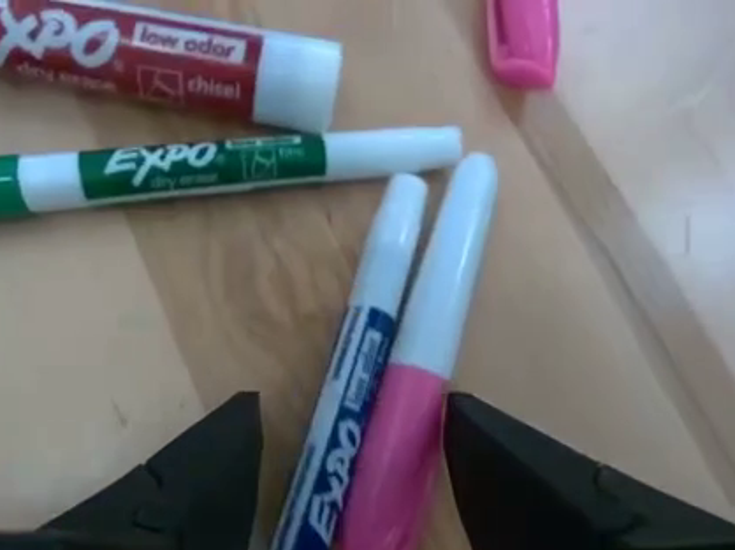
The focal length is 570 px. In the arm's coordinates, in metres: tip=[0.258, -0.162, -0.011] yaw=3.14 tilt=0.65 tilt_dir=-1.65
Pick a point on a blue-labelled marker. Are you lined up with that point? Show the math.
Blue-labelled marker: pixel (343, 413)
Where the gripper would land if it went straight down: (357, 421)
Error right in the picture ~ -0.003 m
Error up in the picture ~ 0.001 m
Picture right, in the arm's axes = (cos(yaw), sin(yaw)) = (cos(3.14), sin(3.14)) = (-1.000, 0.002)
Picture up, in the arm's axes = (-sin(yaw), cos(yaw)) = (-0.002, -1.000)
Move = error right * picture right + error up * picture up = -0.003 * (-1.000, 0.002) + 0.001 * (-0.002, -1.000) = (0.003, -0.001) m
New position = tip + move = (0.258, -0.162) + (0.003, -0.001) = (0.261, -0.163) m
Distance to move = sqrt(0.003**2 + (-0.001)**2) = 0.003 m
Lined up (within 0.02 m)? 0.003 < 0.02, so yes
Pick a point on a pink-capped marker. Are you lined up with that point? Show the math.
Pink-capped marker: pixel (415, 438)
Where the gripper would land if it went straight down: (357, 421)
Error right in the picture ~ 0.010 m
Error up in the picture ~ -0.004 m
Picture right, in the arm's axes = (cos(yaw), sin(yaw)) = (cos(3.14), sin(3.14)) = (-1.000, 0.002)
Picture up, in the arm's axes = (-sin(yaw), cos(yaw)) = (-0.002, -1.000)
Move = error right * picture right + error up * picture up = 0.010 * (-1.000, 0.002) + (-0.004) * (-0.002, -1.000) = (-0.010, 0.004) m
New position = tip + move = (0.258, -0.162) + (-0.010, 0.004) = (0.248, -0.158) m
Distance to move = sqrt((-0.010)**2 + 0.004**2) = 0.011 m
Lined up (within 0.02 m)? 0.011 < 0.02, so yes
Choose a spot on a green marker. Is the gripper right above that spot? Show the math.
Green marker: pixel (90, 176)
Where the gripper would land if it went straight down: (357, 421)
Error right in the picture ~ -0.051 m
Error up in the picture ~ 0.045 m
Picture right, in the arm's axes = (cos(yaw), sin(yaw)) = (cos(3.14), sin(3.14)) = (-1.000, 0.002)
Picture up, in the arm's axes = (-sin(yaw), cos(yaw)) = (-0.002, -1.000)
Move = error right * picture right + error up * picture up = -0.051 * (-1.000, 0.002) + 0.045 * (-0.002, -1.000) = (0.051, -0.045) m
New position = tip + move = (0.258, -0.162) + (0.051, -0.045) = (0.309, -0.207) m
Distance to move = sqrt(0.051**2 + (-0.045)**2) = 0.068 m
Lined up (within 0.02 m)? 0.068 >= 0.02, so no
